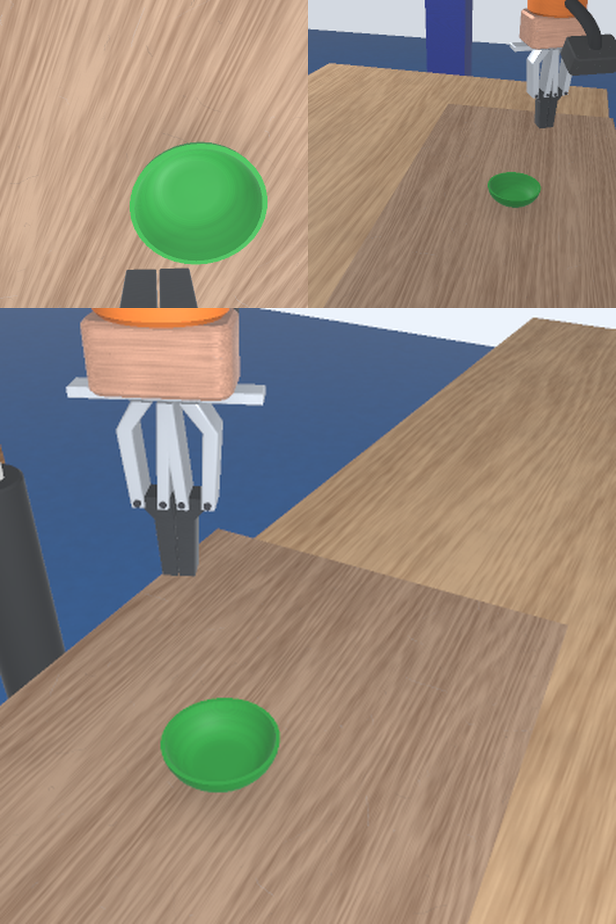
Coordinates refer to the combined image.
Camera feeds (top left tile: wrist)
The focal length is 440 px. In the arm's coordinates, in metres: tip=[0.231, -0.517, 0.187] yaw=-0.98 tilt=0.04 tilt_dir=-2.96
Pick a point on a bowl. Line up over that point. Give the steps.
Bowl: at (198, 203)
Spot straight below the gripper: (159, 156)
Gap right in the image ≈ 0.024 m
Gap up in the image ≈ -0.043 m
Image right, in the arm's axes = (cos(yaw), sin(yaw)) = (cos(-0.98), sin(-0.98)) = (0.557, -0.830)
Image up, in the arm's axes = (-sin(yaw), cos(yaw)) = (0.830, 0.557)
Move = gap right × image right + gap up × image up = 0.024 × (0.557, -0.830) + (-0.043) × (0.830, 0.557) = (-0.022, -0.044) m
Goal = tip + move = (0.231, -0.517) + (-0.022, -0.044) = (0.209, -0.561) m
Distance to move = √((-0.022)² + (-0.044)²) = 0.049 m
Lined up to begin with (within 0.02 m)? 0.049 ≥ 0.02, so no
